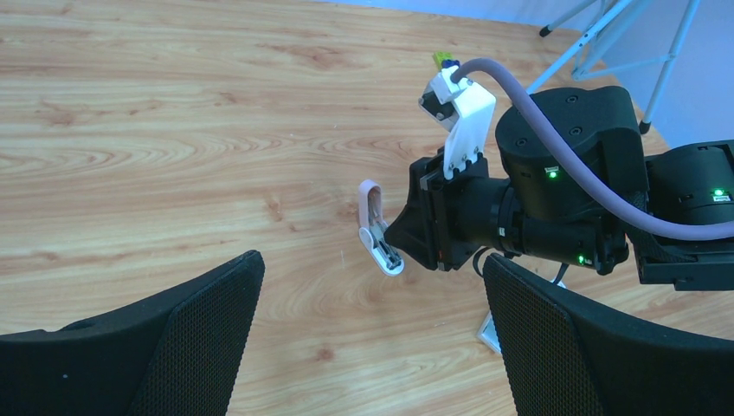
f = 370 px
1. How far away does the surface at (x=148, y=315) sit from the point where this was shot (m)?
It's roughly 0.081 m from the lens.
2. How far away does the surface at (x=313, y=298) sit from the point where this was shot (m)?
It's roughly 0.391 m from the lens.
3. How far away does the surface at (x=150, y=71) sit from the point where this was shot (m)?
It's roughly 0.483 m from the lens.
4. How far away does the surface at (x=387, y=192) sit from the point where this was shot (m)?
It's roughly 0.488 m from the lens.
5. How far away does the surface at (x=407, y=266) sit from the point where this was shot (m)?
It's roughly 0.440 m from the lens.
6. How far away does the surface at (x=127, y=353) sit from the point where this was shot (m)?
It's roughly 0.068 m from the lens.
